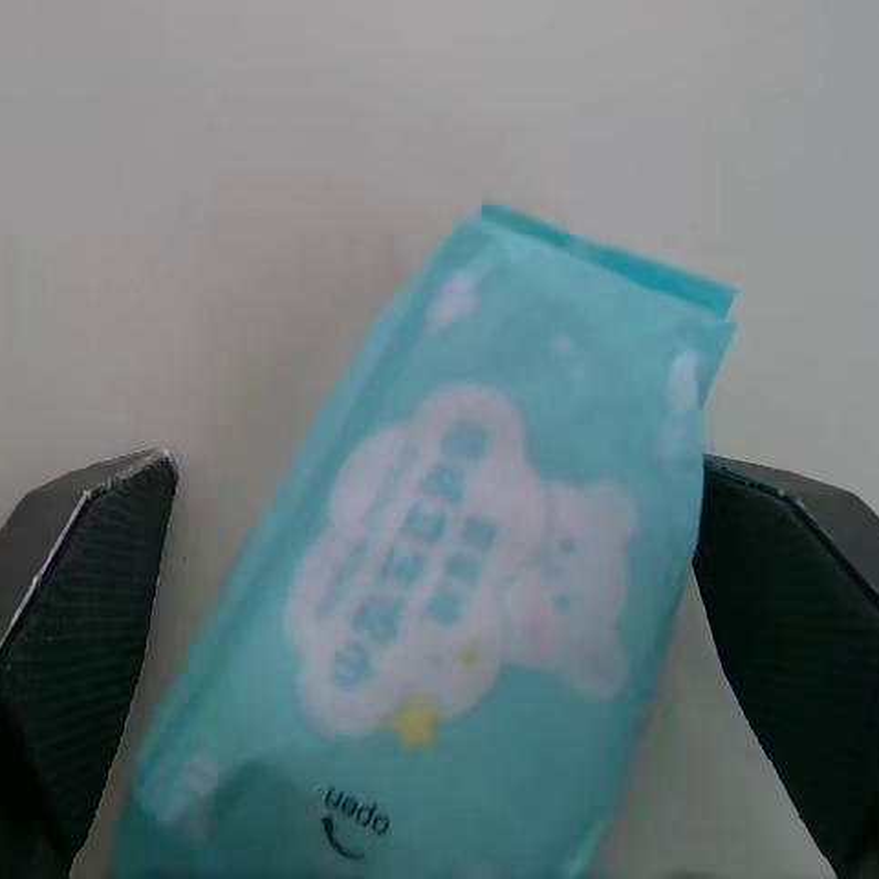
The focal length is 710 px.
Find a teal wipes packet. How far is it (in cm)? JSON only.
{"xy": [414, 687], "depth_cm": 7.1}
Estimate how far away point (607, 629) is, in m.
0.07
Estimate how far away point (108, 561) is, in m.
0.08
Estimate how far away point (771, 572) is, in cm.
7.8
